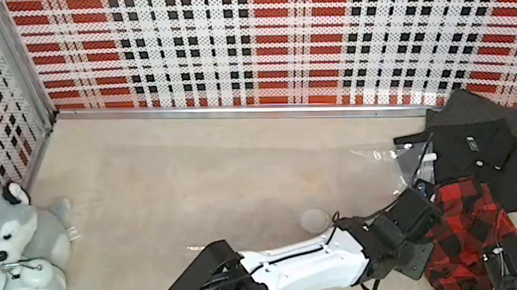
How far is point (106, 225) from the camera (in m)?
1.049
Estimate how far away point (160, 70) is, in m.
1.212
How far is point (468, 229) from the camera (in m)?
1.010
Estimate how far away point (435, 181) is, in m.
1.058
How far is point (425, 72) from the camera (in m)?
1.236
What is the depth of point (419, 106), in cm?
127.5
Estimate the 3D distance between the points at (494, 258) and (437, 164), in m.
0.374
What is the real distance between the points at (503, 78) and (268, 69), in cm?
52.9
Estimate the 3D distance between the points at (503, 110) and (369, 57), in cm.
33.1
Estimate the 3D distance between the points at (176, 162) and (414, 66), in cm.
56.3
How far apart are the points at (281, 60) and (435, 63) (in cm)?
34.0
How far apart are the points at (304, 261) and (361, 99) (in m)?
0.729
